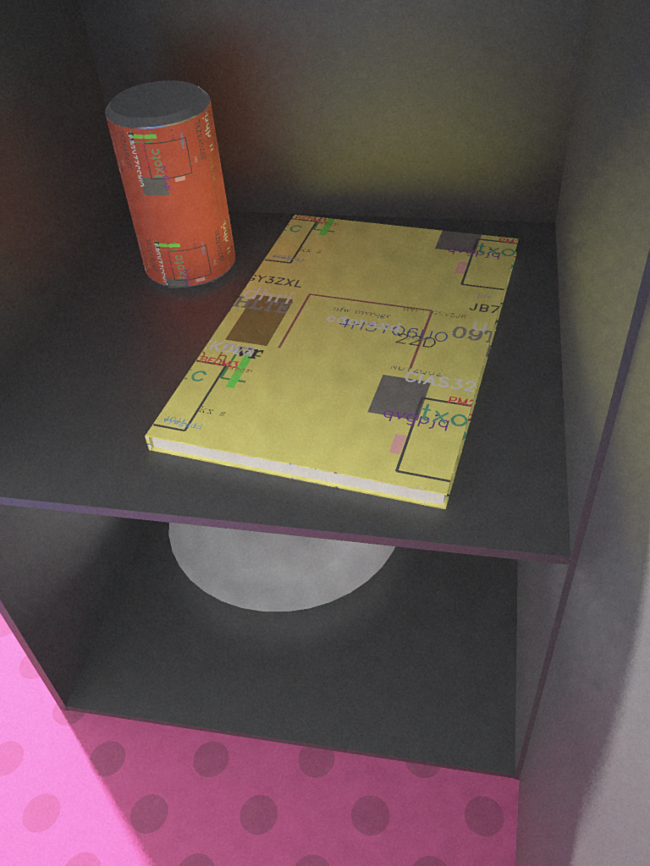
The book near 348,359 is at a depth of 473 millimetres.
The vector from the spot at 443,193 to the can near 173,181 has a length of 207 millimetres.
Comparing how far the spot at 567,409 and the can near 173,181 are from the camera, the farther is the can near 173,181.
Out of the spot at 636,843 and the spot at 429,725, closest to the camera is the spot at 636,843.
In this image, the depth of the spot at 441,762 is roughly 560 millimetres.
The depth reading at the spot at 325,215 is 622 millimetres.
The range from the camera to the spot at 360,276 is 537 millimetres.
